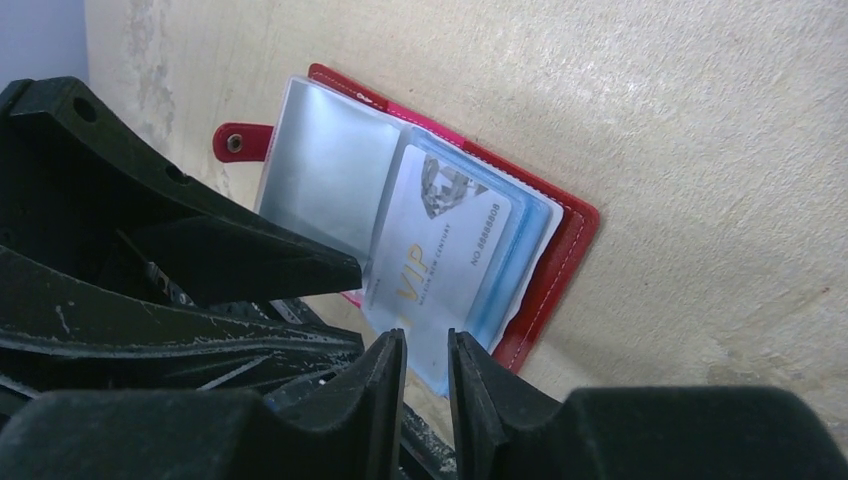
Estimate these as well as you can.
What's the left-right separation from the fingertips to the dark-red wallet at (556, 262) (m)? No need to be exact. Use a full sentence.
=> With respect to the gripper tips, the lateral displacement of the dark-red wallet at (556, 262) is 0.04 metres to the right.
